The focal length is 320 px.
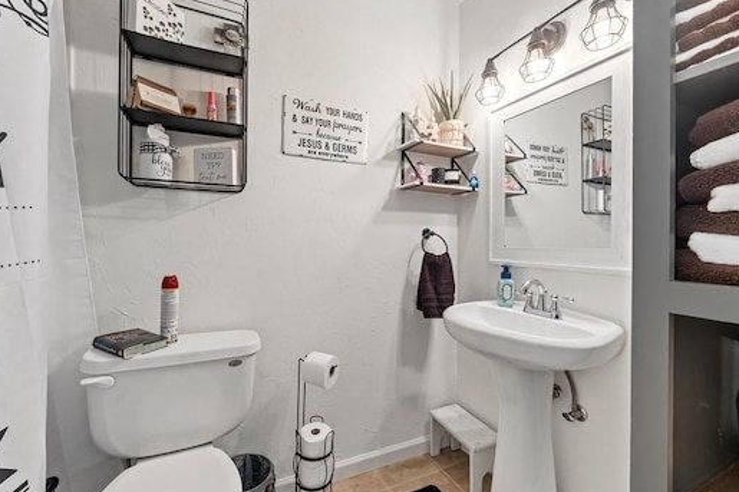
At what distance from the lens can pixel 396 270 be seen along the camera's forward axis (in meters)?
1.56

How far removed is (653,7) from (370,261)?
3.80 feet

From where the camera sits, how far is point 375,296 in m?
1.51

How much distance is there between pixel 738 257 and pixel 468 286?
1205mm

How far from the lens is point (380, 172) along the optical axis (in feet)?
4.97

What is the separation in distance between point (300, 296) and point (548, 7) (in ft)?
4.94

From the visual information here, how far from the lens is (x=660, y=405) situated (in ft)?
1.65

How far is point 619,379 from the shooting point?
1.07 metres

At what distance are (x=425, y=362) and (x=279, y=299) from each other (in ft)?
2.65

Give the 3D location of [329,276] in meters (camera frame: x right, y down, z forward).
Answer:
(-0.18, 0.13, 1.41)

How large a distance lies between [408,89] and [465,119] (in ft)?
1.09

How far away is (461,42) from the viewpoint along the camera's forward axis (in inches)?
66.8

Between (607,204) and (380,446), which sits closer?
(607,204)

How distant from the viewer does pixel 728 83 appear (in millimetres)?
515

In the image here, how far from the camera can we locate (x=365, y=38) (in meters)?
1.48

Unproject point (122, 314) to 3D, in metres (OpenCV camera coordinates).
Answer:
(-0.85, 0.24, 1.05)

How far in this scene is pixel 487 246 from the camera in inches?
61.0

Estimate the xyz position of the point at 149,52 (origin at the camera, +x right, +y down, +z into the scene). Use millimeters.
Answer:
(-756, -663, 1050)

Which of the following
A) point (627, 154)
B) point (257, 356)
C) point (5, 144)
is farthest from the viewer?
point (257, 356)

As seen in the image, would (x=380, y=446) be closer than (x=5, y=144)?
No

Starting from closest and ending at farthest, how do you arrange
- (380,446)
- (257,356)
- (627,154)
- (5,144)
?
(5,144) < (627,154) < (257,356) < (380,446)

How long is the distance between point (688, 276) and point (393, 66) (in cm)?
143

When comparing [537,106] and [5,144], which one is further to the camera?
[537,106]
